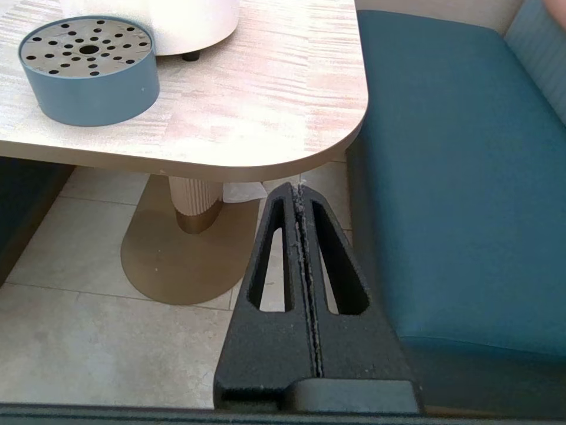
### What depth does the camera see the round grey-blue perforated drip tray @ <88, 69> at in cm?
roughly 32.5 centimetres

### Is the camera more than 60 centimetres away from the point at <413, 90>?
yes

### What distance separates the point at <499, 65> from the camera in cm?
roughly 115.9 centimetres

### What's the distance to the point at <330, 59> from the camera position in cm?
roughly 47.3 centimetres

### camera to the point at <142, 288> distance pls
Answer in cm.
roughly 104.8 centimetres

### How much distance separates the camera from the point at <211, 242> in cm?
roughly 116.8 centimetres

